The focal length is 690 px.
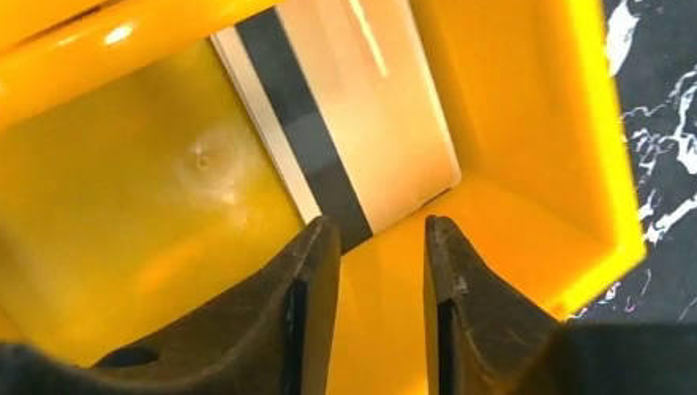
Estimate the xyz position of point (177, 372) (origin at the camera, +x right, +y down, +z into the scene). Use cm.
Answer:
(-1.6, 1.6, 6.8)

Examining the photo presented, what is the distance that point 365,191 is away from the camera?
0.224 m

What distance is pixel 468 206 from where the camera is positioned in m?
0.225

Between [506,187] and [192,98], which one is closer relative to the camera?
[192,98]

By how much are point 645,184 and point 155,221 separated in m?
0.211

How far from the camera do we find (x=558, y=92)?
0.551ft

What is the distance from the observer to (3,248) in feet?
0.620

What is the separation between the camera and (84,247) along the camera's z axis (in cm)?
19.8

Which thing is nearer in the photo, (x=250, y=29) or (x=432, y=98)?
(x=250, y=29)

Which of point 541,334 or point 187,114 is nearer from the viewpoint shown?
point 541,334

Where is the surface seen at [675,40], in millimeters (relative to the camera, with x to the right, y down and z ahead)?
(140, -67, 277)

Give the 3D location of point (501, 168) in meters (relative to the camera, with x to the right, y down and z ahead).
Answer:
(0.049, -0.009, 0.216)

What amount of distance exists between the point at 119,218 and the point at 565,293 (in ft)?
0.407

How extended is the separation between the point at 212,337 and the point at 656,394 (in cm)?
6.1

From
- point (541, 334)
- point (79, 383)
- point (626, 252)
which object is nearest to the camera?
point (79, 383)

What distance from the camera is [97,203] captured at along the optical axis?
195 mm

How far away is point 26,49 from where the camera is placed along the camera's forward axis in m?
0.106

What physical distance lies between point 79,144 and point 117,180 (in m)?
0.014

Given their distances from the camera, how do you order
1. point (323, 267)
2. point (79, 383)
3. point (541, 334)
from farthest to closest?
point (323, 267)
point (541, 334)
point (79, 383)

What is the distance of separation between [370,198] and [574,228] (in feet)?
0.218

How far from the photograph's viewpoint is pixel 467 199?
0.228m

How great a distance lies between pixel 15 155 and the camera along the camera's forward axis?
182mm

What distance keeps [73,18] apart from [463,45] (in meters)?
0.116
